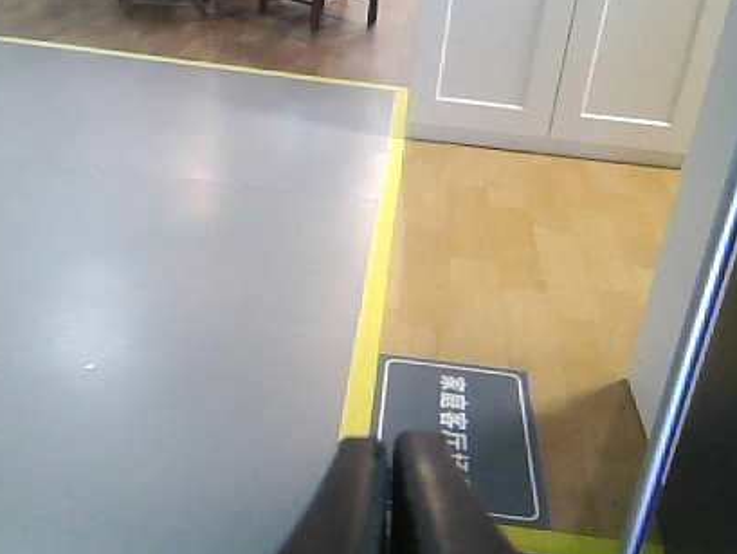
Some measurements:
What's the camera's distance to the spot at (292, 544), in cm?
Close to 8.5 centimetres.
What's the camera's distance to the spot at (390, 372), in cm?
Close to 177.4 centimetres.
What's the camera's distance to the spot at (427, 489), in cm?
Close to 9.8 centimetres.
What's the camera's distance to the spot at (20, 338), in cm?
Close to 179.8 centimetres.
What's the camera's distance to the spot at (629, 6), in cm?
Close to 278.3 centimetres.
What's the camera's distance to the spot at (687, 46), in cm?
Close to 283.2 centimetres.
